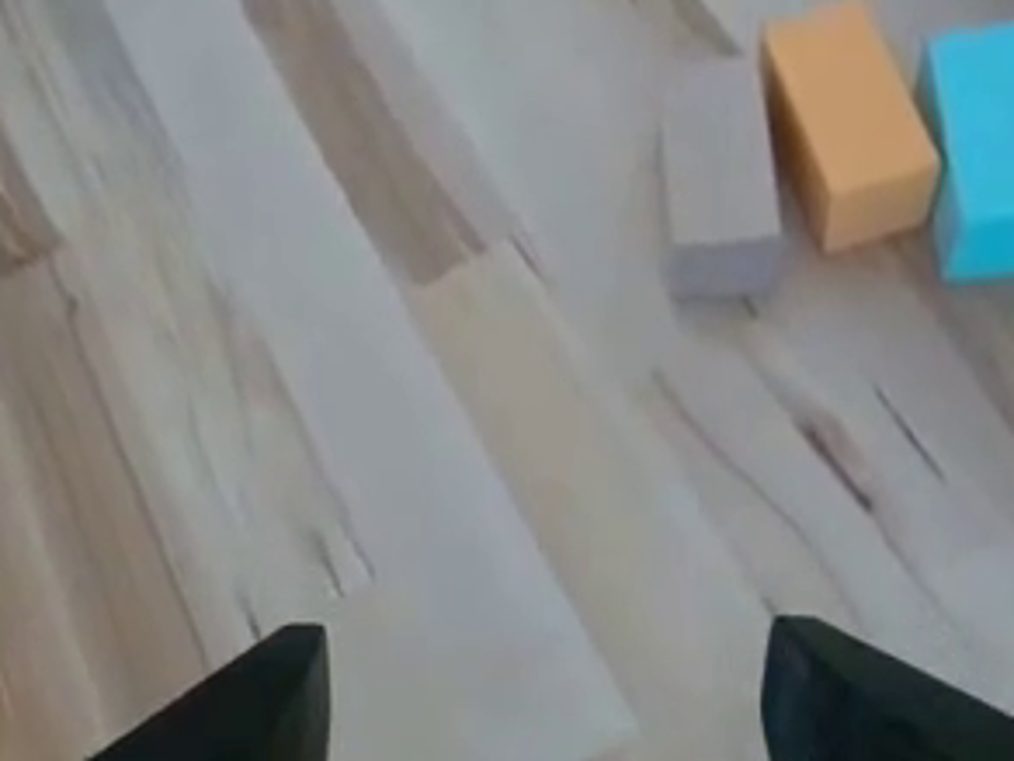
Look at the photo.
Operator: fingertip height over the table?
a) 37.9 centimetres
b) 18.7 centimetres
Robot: b)
